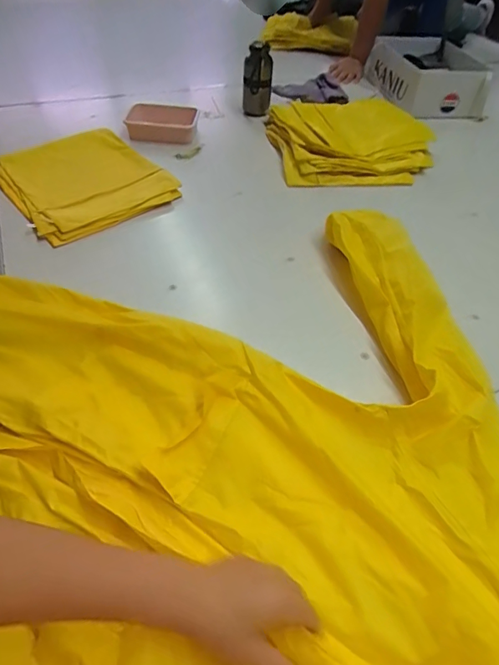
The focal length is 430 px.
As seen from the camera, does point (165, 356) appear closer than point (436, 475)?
No

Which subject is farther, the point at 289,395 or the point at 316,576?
the point at 289,395

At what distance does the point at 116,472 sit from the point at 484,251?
0.855m

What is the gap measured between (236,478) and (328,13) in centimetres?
215.2

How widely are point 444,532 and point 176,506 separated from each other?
0.284m

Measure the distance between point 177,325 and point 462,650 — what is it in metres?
0.461

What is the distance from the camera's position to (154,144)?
1.104 meters

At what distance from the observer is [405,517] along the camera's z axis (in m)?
0.464

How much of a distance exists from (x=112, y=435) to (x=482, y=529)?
0.423 m

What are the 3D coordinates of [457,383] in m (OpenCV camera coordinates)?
(0.267, 0.066, 0.559)

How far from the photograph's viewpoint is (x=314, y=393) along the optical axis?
564mm

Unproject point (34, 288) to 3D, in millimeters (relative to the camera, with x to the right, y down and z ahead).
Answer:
(-308, -63, 622)

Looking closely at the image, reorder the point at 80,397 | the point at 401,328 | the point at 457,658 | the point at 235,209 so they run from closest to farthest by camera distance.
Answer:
1. the point at 457,658
2. the point at 80,397
3. the point at 401,328
4. the point at 235,209

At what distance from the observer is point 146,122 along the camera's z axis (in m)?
1.109

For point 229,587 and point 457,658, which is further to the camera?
point 457,658

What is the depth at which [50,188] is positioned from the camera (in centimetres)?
98.3

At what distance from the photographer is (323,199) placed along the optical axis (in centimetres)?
91.3

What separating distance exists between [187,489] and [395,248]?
0.478 m

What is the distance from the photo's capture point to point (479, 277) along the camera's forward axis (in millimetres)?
932

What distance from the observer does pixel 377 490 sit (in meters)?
0.486

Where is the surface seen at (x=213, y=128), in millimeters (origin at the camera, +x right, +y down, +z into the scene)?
(-96, -548, 1166)

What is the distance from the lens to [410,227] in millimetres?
960

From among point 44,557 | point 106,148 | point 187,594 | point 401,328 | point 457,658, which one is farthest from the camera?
point 106,148
